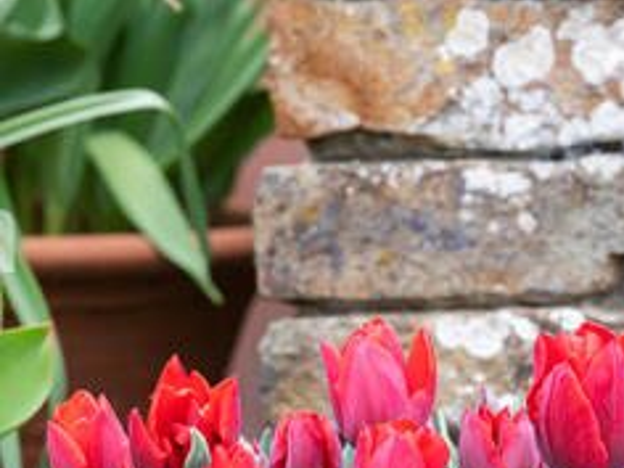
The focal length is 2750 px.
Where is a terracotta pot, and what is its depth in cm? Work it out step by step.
Position in the image: (141, 308)
Edge pixels: (51, 308), (247, 308)
Size in the image = 247 − 51 = 196 px
Physical size ≈ 12.4 cm
Depth = focal length × physical size / size in the image = 2750 × 12.4 / 196 = 174.0 cm
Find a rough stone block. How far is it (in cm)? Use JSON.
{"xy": [464, 228], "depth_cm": 153.8}
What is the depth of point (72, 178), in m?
1.784
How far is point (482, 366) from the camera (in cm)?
155.2
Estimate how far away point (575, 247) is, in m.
1.536
